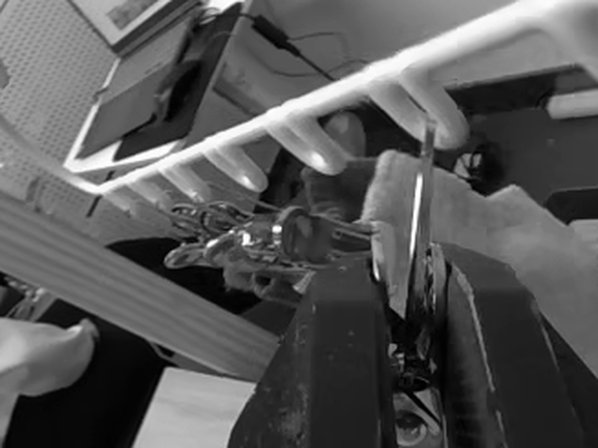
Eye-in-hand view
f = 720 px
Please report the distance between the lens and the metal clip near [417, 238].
around 10.2 cm
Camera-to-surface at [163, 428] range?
around 64.4 cm
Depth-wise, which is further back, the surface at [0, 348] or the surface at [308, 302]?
the surface at [0, 348]
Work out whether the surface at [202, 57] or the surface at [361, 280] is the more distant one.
the surface at [202, 57]
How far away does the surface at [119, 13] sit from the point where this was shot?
around 142.3 cm
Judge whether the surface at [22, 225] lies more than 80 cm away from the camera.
no
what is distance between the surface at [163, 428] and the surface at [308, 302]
around 59.9 cm
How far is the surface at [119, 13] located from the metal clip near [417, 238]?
around 143.4 cm
